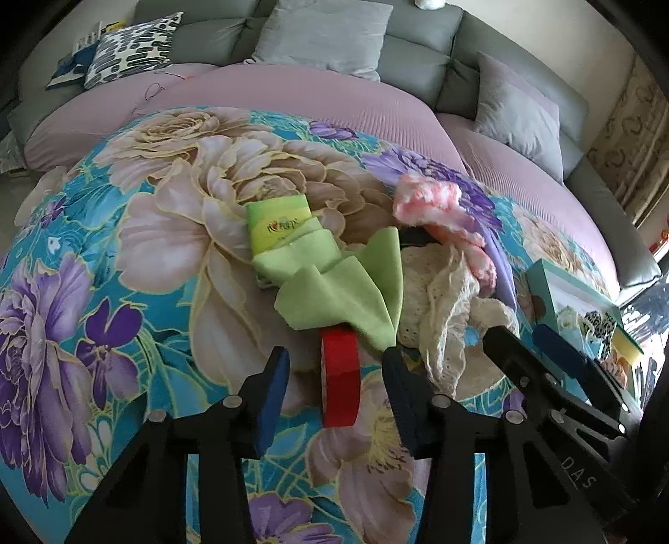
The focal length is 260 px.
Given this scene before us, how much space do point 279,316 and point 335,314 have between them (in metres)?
0.060

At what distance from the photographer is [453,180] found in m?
0.315

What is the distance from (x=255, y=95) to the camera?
0.357 metres

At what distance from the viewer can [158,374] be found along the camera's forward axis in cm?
12.2

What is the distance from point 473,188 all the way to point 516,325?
0.261 meters

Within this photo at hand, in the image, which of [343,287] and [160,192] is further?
[160,192]

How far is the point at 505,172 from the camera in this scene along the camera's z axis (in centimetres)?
44.3

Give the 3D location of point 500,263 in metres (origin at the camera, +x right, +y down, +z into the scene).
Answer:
(0.129, -0.019, 0.168)

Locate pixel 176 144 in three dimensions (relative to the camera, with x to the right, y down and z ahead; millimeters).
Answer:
(-184, -169, 225)

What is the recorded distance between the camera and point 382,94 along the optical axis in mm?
480

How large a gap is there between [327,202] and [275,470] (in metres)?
0.209

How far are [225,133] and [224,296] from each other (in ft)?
0.738

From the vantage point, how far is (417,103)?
55.8 cm

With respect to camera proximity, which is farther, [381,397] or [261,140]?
[261,140]

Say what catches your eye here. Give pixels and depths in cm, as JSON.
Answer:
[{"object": "green cloth", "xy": [343, 288], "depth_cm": 13.4}, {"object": "green tissue pack", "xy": [277, 223], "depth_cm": 17.0}, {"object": "red tape roll", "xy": [341, 376], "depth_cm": 10.7}, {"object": "floral blanket", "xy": [125, 260], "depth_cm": 15.0}]

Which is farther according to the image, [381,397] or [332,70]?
[332,70]

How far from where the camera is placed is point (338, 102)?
15.59 inches

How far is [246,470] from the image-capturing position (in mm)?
109
